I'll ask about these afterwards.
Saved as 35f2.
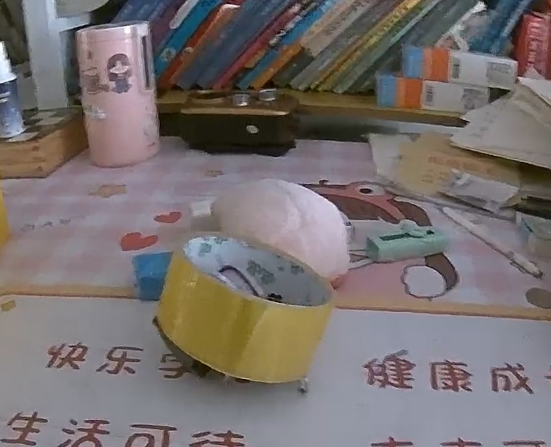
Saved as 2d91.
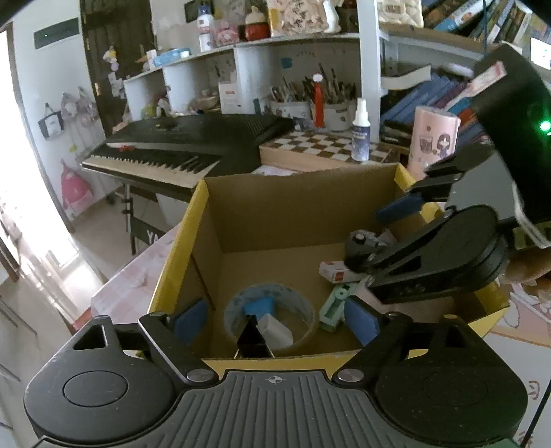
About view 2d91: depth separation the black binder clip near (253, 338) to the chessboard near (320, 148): 344 millimeters
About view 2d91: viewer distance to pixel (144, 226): 1114 millimeters
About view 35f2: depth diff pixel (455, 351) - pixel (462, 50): -374 millimeters
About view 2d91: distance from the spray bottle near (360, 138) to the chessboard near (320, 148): 106 millimeters
